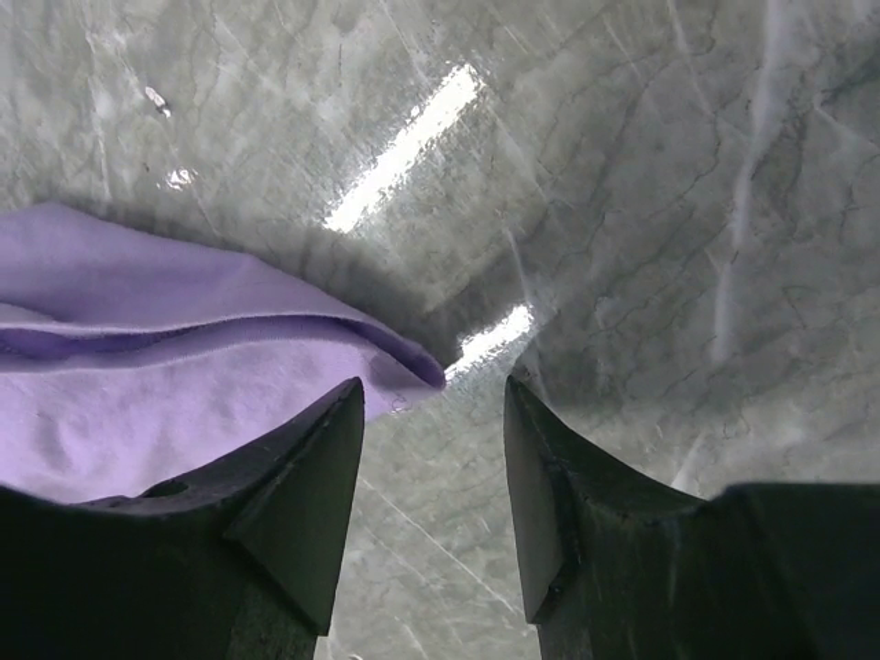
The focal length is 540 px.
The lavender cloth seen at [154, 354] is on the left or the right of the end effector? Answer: From what I can see, left.
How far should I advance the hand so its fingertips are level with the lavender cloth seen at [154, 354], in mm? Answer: Around 14 millimetres forward.
